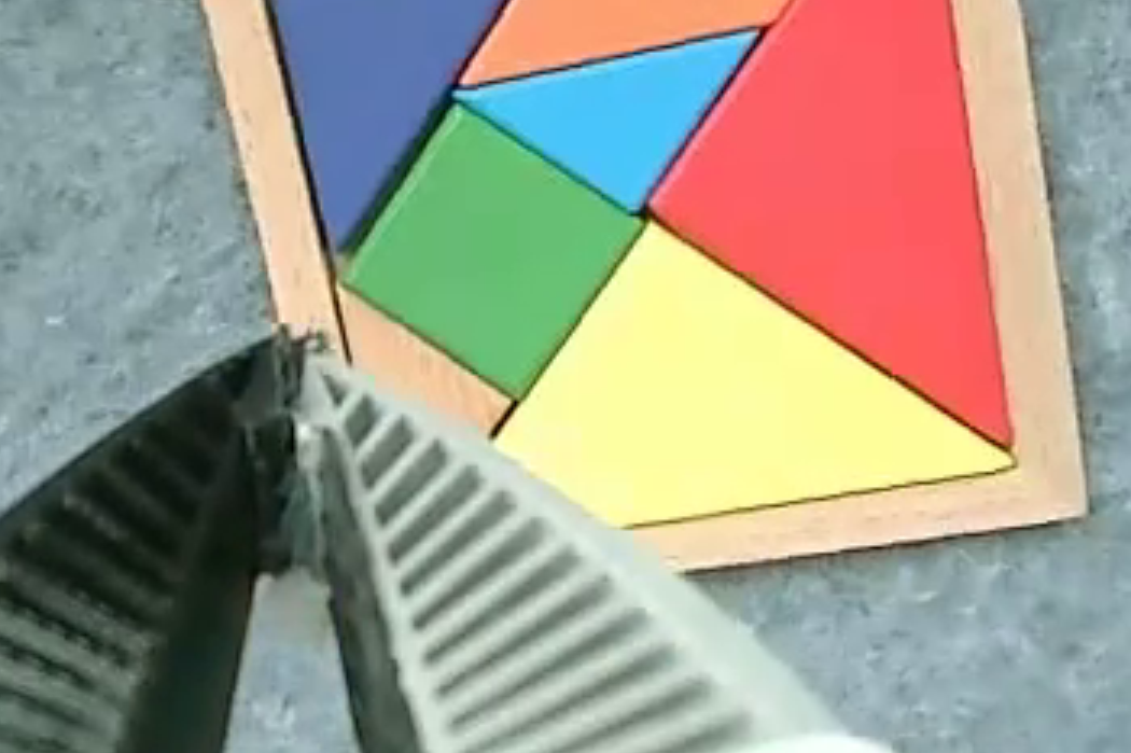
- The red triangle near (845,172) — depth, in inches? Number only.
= 8.7
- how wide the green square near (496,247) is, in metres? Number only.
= 0.035
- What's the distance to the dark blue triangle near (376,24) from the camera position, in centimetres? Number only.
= 22.7
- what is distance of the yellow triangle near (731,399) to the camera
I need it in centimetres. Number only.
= 23.1
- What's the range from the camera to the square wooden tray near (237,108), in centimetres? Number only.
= 23.2
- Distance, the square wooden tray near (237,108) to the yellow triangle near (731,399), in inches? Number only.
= 3.6
